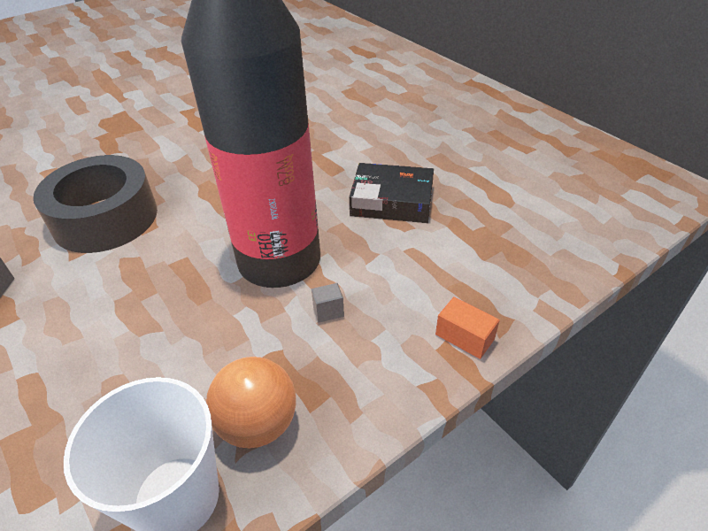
[INFO] depth excess of the box at (391, 192) over the block at (466, 327): 138 mm.
[INFO] depth excess of the surface at (295, 7) over the ball at (251, 402): 711 mm.
[INFO] depth excess of the surface at (98, 178) over the surface at (262, 6): 254 mm.
